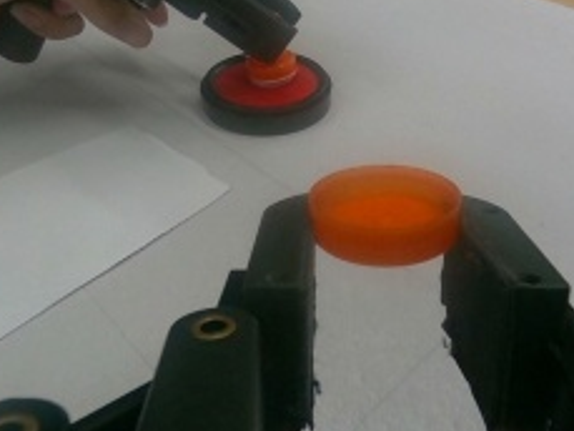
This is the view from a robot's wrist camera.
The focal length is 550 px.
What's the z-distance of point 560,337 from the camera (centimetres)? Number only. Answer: 6.9
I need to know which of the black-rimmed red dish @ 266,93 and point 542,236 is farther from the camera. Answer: black-rimmed red dish @ 266,93
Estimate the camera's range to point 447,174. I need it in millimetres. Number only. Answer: 245
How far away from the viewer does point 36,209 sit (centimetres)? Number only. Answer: 23.6
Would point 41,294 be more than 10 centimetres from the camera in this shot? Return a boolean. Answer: True
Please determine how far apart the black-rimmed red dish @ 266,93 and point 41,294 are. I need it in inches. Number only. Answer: 5.6
